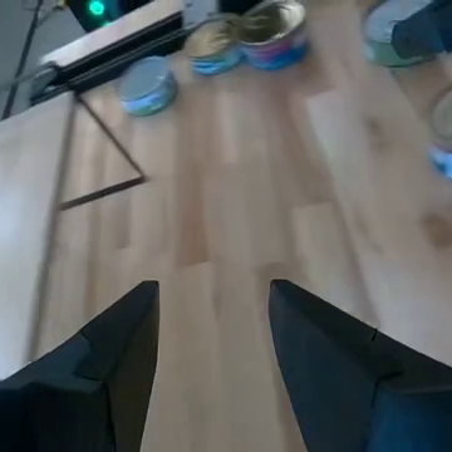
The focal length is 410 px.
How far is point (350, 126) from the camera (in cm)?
41.1
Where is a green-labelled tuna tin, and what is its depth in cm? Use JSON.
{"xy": [376, 39], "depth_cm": 41.5}
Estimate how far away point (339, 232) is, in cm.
35.7
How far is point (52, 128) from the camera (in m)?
0.370
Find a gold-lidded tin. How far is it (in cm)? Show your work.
Position in the image: (273, 33)
Edges: (239, 38), (305, 31)
Size in the image = sqrt((305 - 239)^2 + (38 - 31)^2) = 66 px
Actual size: about 7.8 cm
Depth = focal length * actual size / size in the image = 410 * 7.8 / 66 = 48.5 cm
